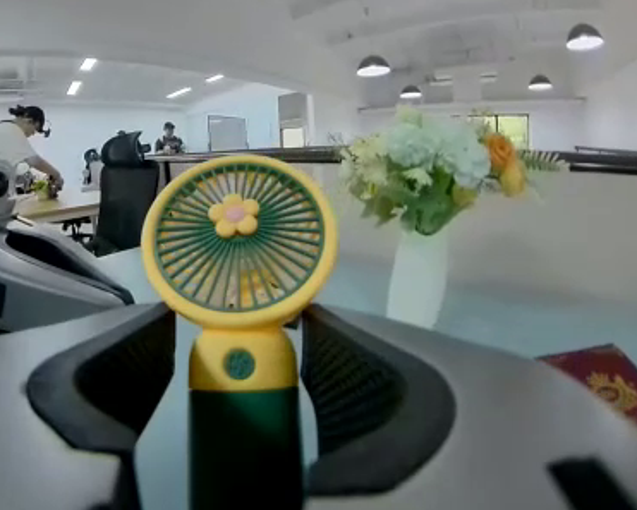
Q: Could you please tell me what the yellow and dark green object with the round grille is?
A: It is a small handheld fan.
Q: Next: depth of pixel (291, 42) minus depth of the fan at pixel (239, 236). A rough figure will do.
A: Estimated 3.5 m.
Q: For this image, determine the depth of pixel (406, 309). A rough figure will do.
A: Its depth is about 0.4 m.
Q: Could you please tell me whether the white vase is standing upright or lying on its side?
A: Standing upright
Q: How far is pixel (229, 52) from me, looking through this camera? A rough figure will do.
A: Looks like 2.8 m.
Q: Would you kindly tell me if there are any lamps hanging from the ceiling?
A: Yes, there are several lamps hanging from the ceiling.
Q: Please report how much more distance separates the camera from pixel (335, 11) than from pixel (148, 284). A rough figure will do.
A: Pixel (335, 11) is farther by 2.7 m.
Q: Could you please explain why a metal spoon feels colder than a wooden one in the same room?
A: Metal conducts heat away from your hand faster than wood does, so it feels colder.
